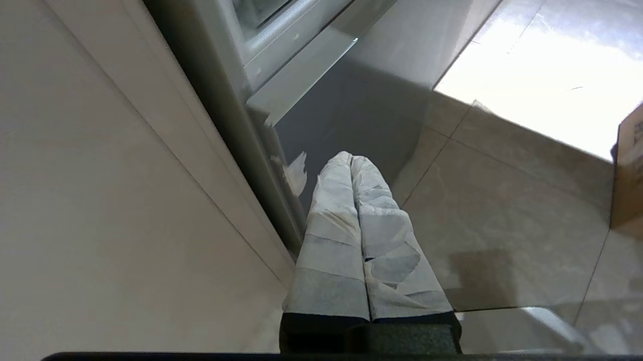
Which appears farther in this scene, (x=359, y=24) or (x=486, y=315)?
(x=486, y=315)

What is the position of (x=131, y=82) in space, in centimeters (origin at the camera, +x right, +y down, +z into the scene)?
(-19.3, -10.4, 32.9)

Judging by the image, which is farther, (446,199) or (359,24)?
(446,199)

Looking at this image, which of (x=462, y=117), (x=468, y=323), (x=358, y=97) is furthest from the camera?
(x=462, y=117)

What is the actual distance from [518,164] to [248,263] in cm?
99.9

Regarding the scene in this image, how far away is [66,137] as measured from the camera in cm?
31.0

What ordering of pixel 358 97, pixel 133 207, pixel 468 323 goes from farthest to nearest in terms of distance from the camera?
pixel 468 323 → pixel 358 97 → pixel 133 207

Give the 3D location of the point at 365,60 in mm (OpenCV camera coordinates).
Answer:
(69, -197, 514)

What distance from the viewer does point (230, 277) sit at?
2.264ft

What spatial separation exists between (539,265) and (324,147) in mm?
854

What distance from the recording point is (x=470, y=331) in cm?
92.2

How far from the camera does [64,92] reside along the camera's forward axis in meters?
0.292

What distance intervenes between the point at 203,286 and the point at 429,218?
0.757 meters

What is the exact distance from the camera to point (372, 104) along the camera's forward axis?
0.632m

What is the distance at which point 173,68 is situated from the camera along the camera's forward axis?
0.358m

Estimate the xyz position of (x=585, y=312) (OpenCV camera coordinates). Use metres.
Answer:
(0.750, 0.363, 0.918)

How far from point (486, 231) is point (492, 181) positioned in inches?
7.77

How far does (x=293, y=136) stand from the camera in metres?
0.452

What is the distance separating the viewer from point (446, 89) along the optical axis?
1.356m

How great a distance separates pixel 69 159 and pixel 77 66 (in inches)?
3.60

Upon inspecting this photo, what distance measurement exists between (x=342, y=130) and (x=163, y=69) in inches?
12.23

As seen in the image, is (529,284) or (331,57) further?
(529,284)

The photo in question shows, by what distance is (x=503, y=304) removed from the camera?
0.947 m
